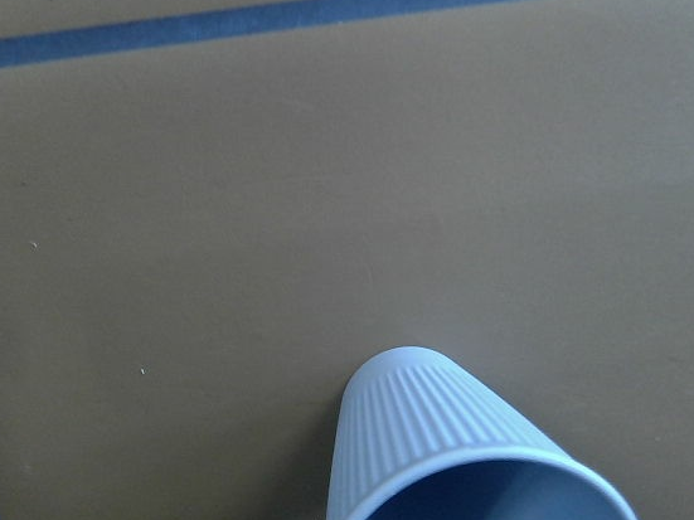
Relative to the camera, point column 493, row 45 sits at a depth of 8.8 in.
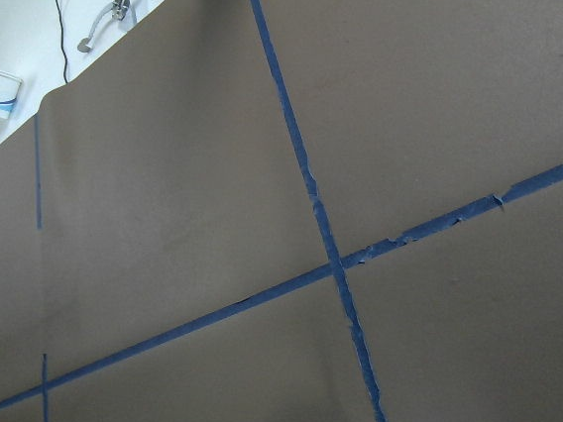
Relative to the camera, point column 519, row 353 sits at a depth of 11.0 in.
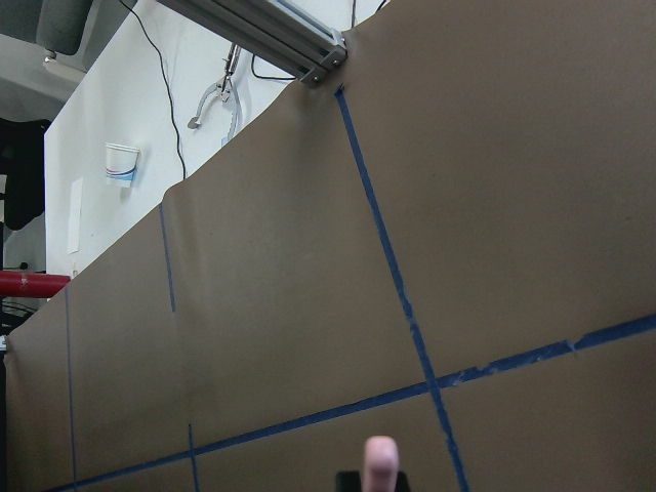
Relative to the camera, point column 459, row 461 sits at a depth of 16.1 in.
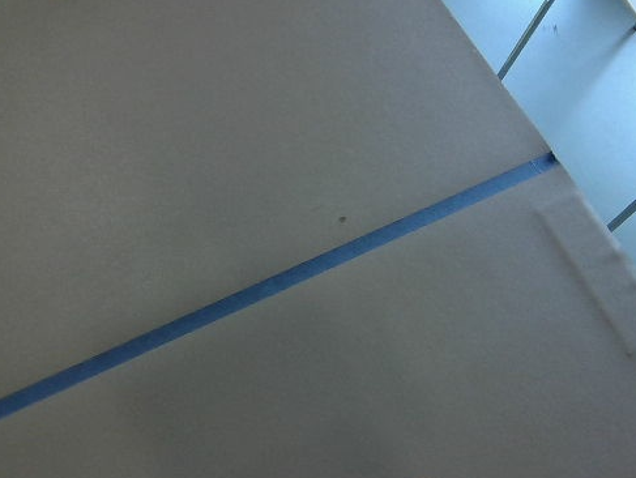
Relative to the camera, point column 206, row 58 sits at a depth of 15.9 in.
